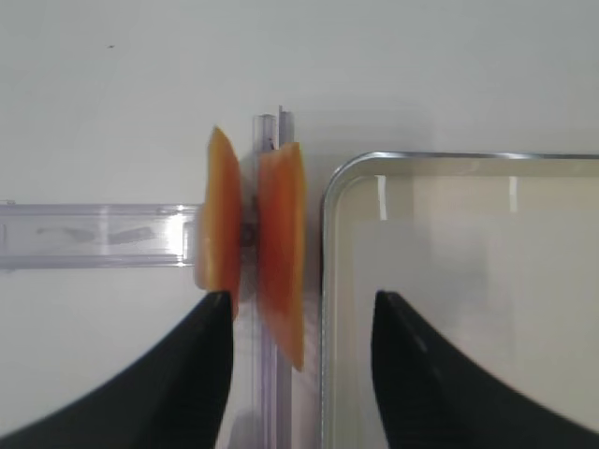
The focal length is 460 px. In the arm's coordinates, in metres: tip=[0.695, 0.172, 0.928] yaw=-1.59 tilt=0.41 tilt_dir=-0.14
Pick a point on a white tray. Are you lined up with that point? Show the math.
White tray: at (448, 282)
Where the gripper would land: (296, 285)
Error right in the image ≈ 0.091 m
Error up in the image ≈ -0.012 m
Image right, in the arm's axes = (cos(yaw), sin(yaw)) = (cos(-1.59), sin(-1.59)) = (-0.019, -1.000)
Image up, in the arm's axes = (-sin(yaw), cos(yaw)) = (1.000, -0.019)
Move = error right × image right + error up × image up = 0.091 × (-0.019, -1.000) + (-0.012) × (1.000, -0.019) = (-0.014, -0.091) m
Goal = tip + move = (0.695, 0.172) + (-0.014, -0.091) = (0.681, 0.081) m
Distance to move = √((-0.014)² + (-0.091)²) = 0.092 m
Lined up (within 0.02 m)? 0.092 ≥ 0.02, so no
